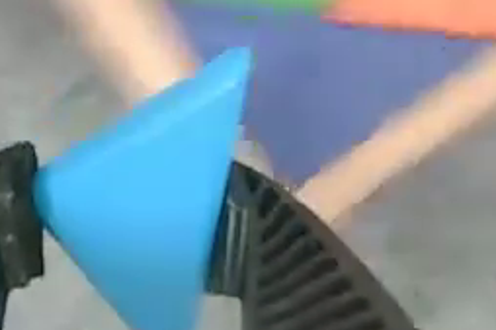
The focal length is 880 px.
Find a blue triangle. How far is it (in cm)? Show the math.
Position in the image: (151, 211)
Edges: (38, 177), (220, 215)
Span in the image = √((220 − 38)² + (215 − 177)²) = 186 px
Real span ≈ 2.5 cm
Depth = focal length × real span / span in the image = 880 × 2.5 / 186 = 11.8 cm
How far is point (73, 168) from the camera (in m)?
0.118
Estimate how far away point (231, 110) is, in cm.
11.6
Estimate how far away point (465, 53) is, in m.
0.164
